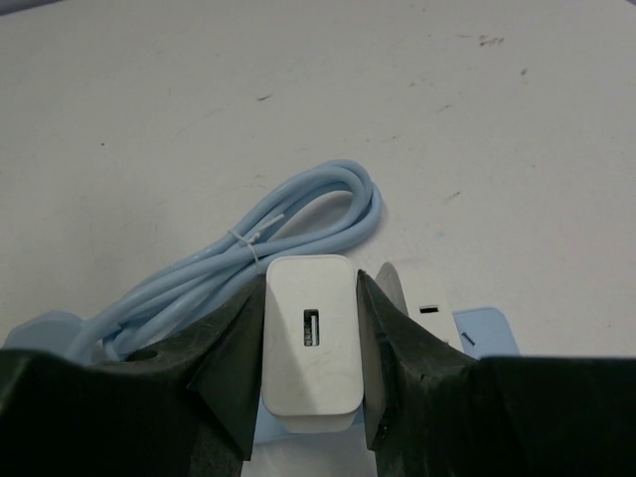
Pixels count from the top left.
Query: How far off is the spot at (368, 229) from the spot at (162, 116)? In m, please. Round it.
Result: 0.18 m
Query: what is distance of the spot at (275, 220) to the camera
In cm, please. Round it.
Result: 22 cm
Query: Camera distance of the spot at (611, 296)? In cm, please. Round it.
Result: 23 cm
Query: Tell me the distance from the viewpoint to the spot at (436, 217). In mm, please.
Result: 251 mm
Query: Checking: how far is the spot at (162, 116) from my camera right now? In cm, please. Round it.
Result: 29 cm
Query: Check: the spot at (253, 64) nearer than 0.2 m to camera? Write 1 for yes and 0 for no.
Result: 0
